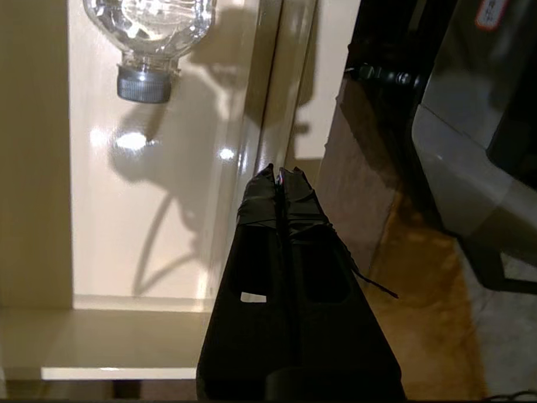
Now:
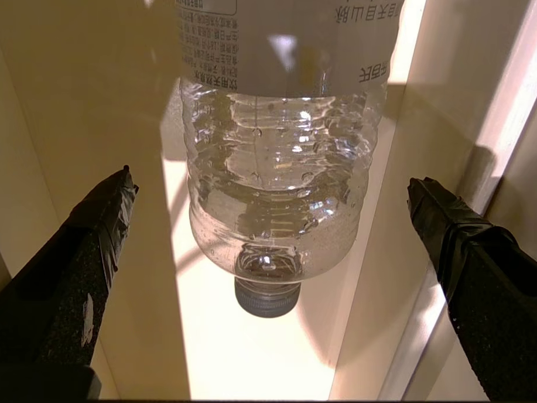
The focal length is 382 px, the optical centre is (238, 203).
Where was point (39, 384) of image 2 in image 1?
on the gripper
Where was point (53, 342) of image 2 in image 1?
on the gripper
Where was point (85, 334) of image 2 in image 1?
on the gripper
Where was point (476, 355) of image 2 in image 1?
on the gripper
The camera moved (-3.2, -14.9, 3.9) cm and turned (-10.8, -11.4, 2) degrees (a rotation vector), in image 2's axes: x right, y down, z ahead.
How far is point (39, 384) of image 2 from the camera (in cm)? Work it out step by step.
Same point in image 1: it moves with the camera, so can't triangulate
Estimated depth ≈ 5.4 cm
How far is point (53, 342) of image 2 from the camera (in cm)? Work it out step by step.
Same point in image 1: it moves with the camera, so can't triangulate
Estimated depth ≈ 6.6 cm
